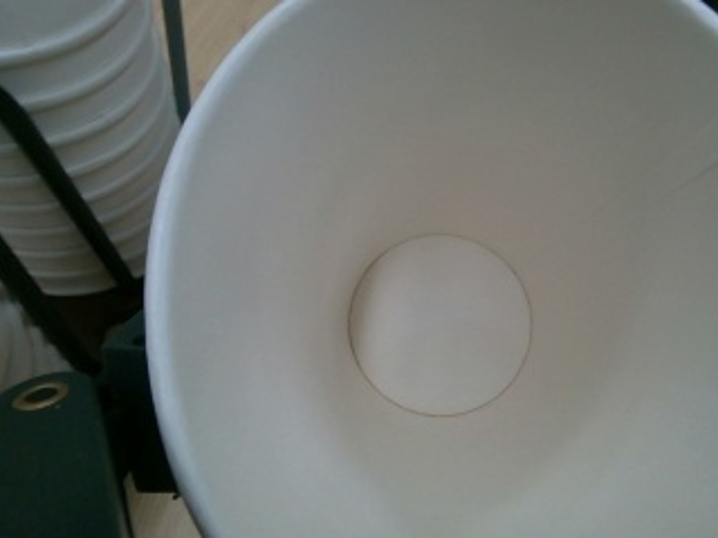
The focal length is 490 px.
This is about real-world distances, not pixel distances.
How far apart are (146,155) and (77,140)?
0.031 meters

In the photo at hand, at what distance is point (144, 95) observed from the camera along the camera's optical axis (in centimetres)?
16.3

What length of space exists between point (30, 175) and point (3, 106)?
0.097ft

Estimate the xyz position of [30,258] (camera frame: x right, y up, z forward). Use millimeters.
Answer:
(-119, 4, 188)

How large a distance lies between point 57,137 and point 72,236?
0.046 meters

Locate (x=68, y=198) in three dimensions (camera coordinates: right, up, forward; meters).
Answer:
(-0.088, 0.022, 0.156)

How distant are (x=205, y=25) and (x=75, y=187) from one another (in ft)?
0.729

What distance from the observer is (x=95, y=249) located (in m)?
0.182

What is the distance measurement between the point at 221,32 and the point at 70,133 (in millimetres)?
220

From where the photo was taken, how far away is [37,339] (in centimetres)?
15.5

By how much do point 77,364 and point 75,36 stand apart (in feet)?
0.367

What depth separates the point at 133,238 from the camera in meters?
0.197

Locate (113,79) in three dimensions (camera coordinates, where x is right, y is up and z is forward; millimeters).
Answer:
(-70, 55, 146)

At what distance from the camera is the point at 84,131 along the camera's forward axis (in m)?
0.148

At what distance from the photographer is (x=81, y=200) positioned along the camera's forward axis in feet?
0.529

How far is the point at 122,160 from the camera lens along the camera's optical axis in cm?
16.8

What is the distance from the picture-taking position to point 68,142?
0.482ft

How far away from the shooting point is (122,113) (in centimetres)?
15.6
